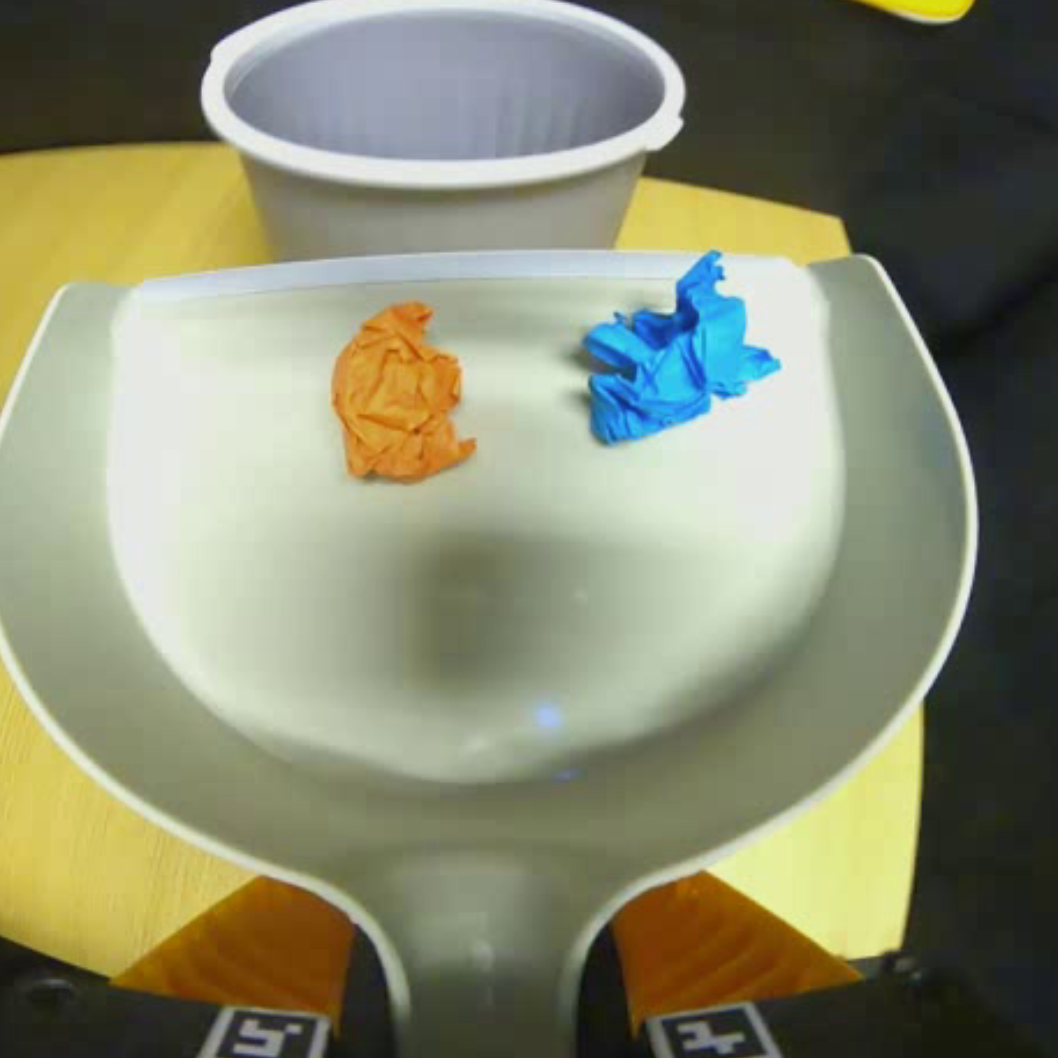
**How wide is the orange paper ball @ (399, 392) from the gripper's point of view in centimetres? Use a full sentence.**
The true width of the orange paper ball @ (399, 392) is 3.3 cm.

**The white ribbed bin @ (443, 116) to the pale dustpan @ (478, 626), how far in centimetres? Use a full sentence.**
Measured in 3D, the distance from the white ribbed bin to the pale dustpan is 41.1 cm.

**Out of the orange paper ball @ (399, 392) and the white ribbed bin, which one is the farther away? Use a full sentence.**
Between the orange paper ball @ (399, 392) and the white ribbed bin, the greater distance from the camera belongs to the white ribbed bin.

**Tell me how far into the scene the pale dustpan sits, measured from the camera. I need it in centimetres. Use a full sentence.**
From where the picture was taken, the pale dustpan is about 16.6 cm away.

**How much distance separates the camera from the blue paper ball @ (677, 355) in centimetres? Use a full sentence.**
The distance from the camera to the blue paper ball @ (677, 355) is 16.9 cm.

